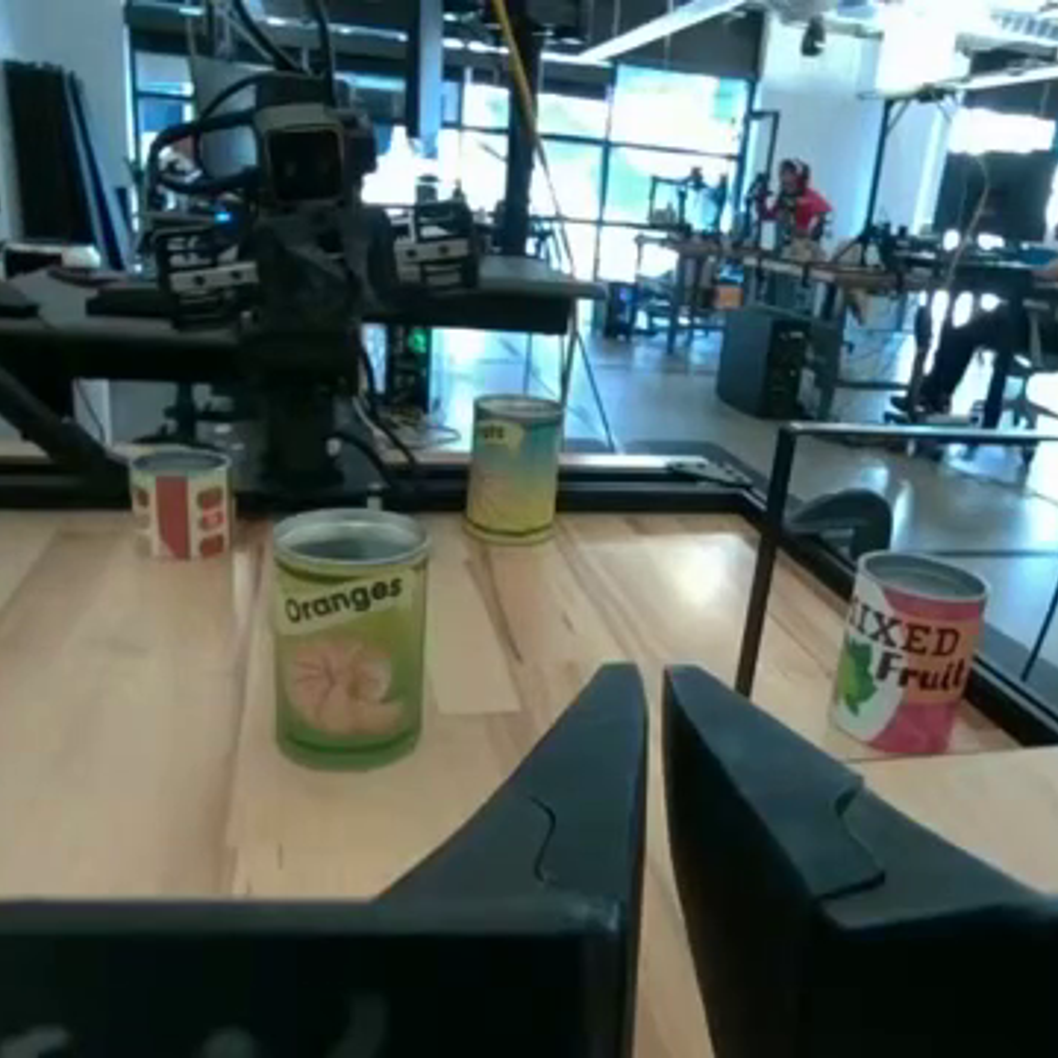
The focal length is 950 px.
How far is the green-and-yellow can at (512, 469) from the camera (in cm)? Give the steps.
Actual span ≈ 6.3 cm
Endpoints: (472, 466), (557, 473)
Span in the image = √((557 - 472)² + (473 - 466)²) = 85 px
Distance = focal length · actual span / span in the image = 950 · 6.3 / 85 = 70.4 cm
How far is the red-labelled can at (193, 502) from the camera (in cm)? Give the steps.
Actual span ≈ 6.1 cm
Endpoints: (132, 509), (231, 499)
Span in the image = √((231 - 132)² + (509 - 499)²) = 100 px
Distance = focal length · actual span / span in the image = 950 · 6.1 / 100 = 58.0 cm
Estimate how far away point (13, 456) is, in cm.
72.6
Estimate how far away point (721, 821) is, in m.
0.08
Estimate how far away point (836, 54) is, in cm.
484.4
